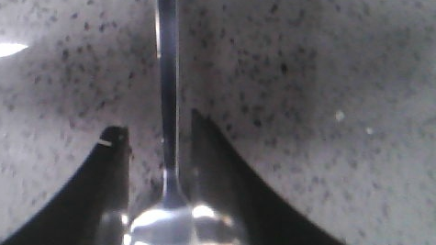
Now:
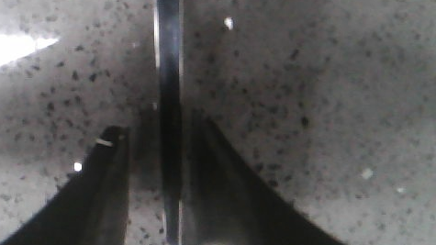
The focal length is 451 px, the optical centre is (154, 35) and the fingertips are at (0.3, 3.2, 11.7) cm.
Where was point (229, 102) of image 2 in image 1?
[219, 50]
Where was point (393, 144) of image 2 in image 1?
[361, 89]
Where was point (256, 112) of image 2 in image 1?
[242, 59]
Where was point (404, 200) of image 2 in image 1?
[373, 140]
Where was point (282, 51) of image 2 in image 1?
[263, 6]
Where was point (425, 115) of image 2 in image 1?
[389, 63]
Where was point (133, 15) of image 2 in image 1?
out of view
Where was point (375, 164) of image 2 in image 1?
[346, 107]
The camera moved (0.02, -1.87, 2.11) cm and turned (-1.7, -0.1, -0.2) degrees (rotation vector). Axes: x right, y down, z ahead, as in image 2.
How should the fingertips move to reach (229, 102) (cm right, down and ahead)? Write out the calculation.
Match in image 1: (219, 50)
Lens distortion: small
Corrected for the turn = (219, 50) rotated by (1.7, 0.1, 0.2) degrees = (220, 37)
Shift in y = 37 - 102 = -65 px
Pixels from centre = 37 - 35 = 2 px
Depth = (focal length * move down - pixels from centre * move ahead) / shift = (451 * (-1.87) - 2 * 2.11) / (-65) = (-843.37 - 4.22) / (-65) = -847.59 / (-65) = 13.0 cm
Right of the camera = (x - centre x) * depth / focal length = (229 - 154) * 13.0 / 451 = 2.2 cm
Down from the camera = (y - centre y) * depth / focal length = (102 - 35) * 13.0 / 451 = 1.9 cm
From the fingertips = (right, down, depth) - fingertips = (2.2, 1.9, 13.0) - (0.3, 3.2, 11.7) = (1.9, -1.3, 1.3) cm
Is that point where the fingertips would close? no
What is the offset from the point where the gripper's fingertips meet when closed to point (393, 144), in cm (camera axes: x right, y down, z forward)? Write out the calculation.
Match in image 1: (361, 89)
Lens distortion: small
Corrected for the turn = (361, 89) rotated by (1.7, 0.1, 0.2) degrees = (361, 76)
Shift in y = 76 - 144 = -68 px
Pixels from centre = 76 - 35 = 41 px
Depth = (focal length * move down - pixels from centre * move ahead) / shift = (451 * (-1.87) - 41 * 2.11) / (-68) = (-843.37 - 86.51) / (-68) = -929.88 / (-68) = 13.7 cm
Right of the camera = (x - centre x) * depth / focal length = (393 - 154) * 13.7 / 451 = 7.3 cm
Down from the camera = (y - centre y) * depth / focal length = (144 - 35) * 13.7 / 451 = 3.3 cm
From the fingertips = (right, down, depth) - fingertips = (7.3, 3.3, 13.7) - (0.3, 3.2, 11.7) = (7.0, 0.1, 2.0) cm
Is that point where the fingertips would close? no
